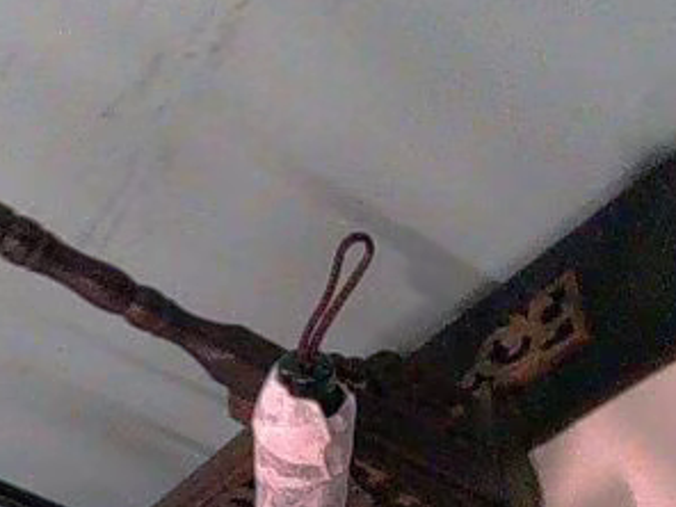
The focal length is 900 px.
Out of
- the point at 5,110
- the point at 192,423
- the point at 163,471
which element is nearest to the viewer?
the point at 5,110

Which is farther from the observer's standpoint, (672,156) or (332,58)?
(672,156)

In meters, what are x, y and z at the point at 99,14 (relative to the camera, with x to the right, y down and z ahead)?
(-0.089, -0.089, 0.328)

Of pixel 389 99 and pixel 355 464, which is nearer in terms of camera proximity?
pixel 355 464

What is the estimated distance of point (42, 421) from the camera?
0.501 meters

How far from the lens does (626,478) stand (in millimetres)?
302

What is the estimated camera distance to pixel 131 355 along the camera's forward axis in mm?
462

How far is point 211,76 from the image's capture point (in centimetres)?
34.8

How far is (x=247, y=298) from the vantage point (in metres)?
0.431

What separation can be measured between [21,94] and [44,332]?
0.145m

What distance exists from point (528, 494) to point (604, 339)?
0.066m

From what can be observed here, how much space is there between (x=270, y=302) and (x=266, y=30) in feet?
0.478

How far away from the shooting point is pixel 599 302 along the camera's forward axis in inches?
14.10

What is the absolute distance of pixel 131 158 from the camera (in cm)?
37.4

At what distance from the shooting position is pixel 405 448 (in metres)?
0.294

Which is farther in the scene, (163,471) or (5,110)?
(163,471)

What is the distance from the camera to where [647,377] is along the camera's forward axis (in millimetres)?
314

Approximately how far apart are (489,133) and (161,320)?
171 millimetres

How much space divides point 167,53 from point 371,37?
77 millimetres

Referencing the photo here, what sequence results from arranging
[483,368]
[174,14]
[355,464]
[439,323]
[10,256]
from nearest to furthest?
[10,256] → [355,464] → [174,14] → [483,368] → [439,323]

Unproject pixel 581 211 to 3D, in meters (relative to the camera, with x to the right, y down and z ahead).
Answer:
(0.103, -0.018, 0.397)

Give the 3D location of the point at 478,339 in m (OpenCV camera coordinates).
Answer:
(0.062, 0.038, 0.409)

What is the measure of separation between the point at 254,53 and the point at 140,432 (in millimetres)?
258
